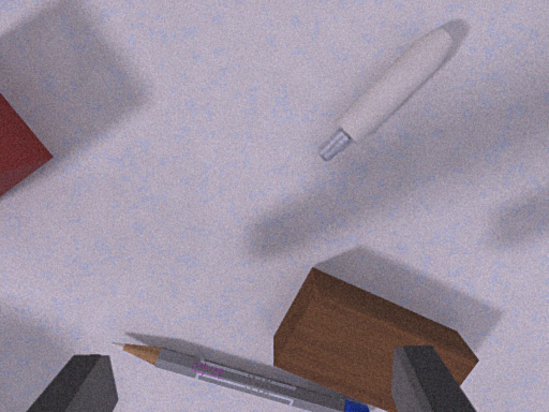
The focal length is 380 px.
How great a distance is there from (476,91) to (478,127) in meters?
0.012

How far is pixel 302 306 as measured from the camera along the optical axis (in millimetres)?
132

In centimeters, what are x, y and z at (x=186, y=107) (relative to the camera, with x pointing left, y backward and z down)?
(2.9, -12.6, -3.2)

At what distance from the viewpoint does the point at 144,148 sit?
13.0 centimetres

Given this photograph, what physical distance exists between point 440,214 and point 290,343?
0.230ft

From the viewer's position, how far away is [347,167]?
0.432 ft

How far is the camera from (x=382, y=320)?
0.128 meters

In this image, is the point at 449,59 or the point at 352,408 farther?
the point at 352,408

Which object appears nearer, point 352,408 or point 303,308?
point 303,308

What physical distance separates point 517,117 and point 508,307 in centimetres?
7.2

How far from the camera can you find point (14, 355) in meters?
0.154

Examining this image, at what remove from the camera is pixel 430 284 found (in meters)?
0.145

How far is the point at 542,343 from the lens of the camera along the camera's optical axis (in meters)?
0.152

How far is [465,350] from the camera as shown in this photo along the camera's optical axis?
13.6 centimetres

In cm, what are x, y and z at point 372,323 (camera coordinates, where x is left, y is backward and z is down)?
(-3.3, -12.8, 3.9)

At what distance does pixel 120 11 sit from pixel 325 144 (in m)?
0.076
